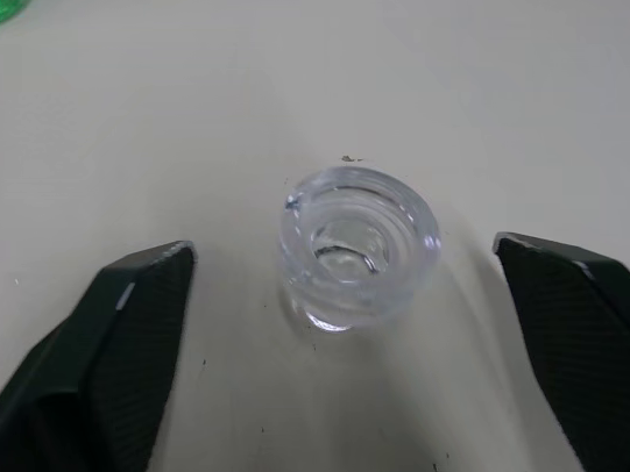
What's the depth of the surface at (221, 167) in this frame? Roughly is fine.
Judging by eye, the surface at (221, 167) is 13 cm from the camera.
How do the surface at (529, 254) and the surface at (335, 157) compare, which is closer to the camera?
Weighing the surface at (529, 254) against the surface at (335, 157) for camera distance, the nearer is the surface at (529, 254).
Depth-wise, which is further back, the surface at (614, 297) or the surface at (144, 177)?
Between the surface at (614, 297) and the surface at (144, 177), the object deeper in the scene is the surface at (144, 177).
Pick the farther one: the surface at (78, 250) or the surface at (381, 158).
Measured from the camera, the farther of the surface at (78, 250) and the surface at (381, 158) is the surface at (381, 158).
Measure how far the surface at (221, 167) and the surface at (614, 297) are from each other. Roughly is fine.
The straight-line distance between the surface at (221, 167) and the surface at (614, 297) is 9 cm.
How far is the surface at (144, 177) away from the surface at (335, 157)? Roughly is fine.
The vector from the surface at (144, 177) to the surface at (335, 157) has a length of 5 cm.
